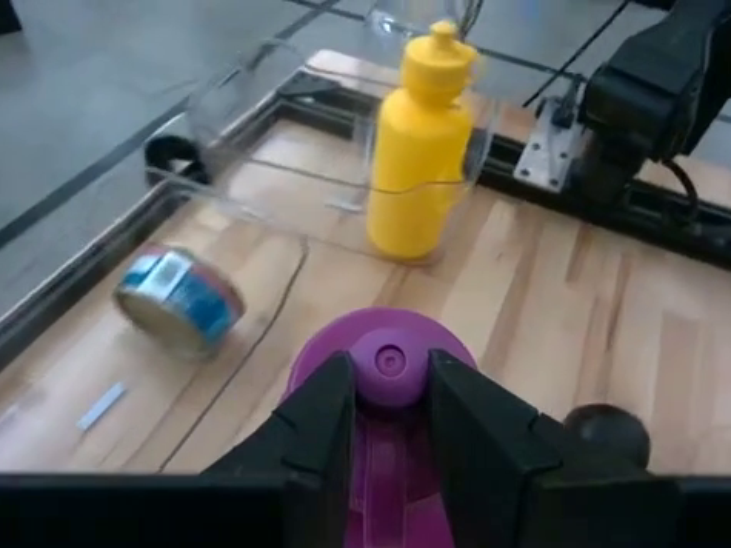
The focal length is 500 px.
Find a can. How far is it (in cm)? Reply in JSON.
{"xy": [179, 299], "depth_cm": 32.1}
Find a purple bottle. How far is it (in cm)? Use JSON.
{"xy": [397, 522], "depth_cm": 9.9}
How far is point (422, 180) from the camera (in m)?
0.39
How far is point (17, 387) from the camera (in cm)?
36.0
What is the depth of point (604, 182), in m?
0.48
